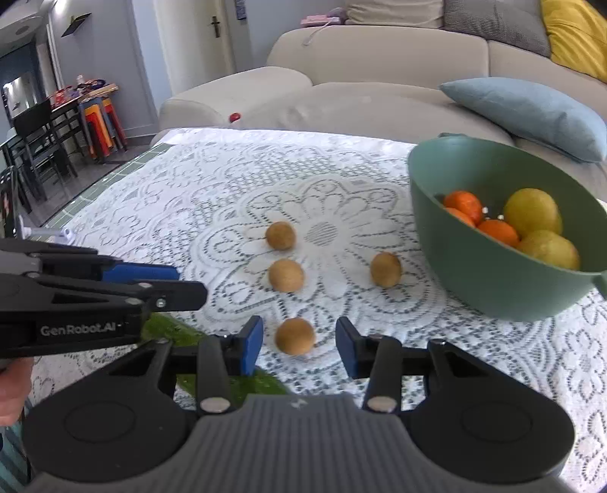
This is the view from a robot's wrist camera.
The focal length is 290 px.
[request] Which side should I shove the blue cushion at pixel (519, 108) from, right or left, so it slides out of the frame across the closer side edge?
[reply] Left.
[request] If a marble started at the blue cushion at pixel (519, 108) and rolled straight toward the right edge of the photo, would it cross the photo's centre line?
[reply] No.
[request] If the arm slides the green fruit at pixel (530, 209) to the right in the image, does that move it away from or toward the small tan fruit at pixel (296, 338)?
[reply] Away from.
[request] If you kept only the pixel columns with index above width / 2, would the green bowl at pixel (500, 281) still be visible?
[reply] Yes.
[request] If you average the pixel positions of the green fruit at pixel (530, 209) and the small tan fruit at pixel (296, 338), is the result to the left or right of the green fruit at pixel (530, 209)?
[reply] Left.
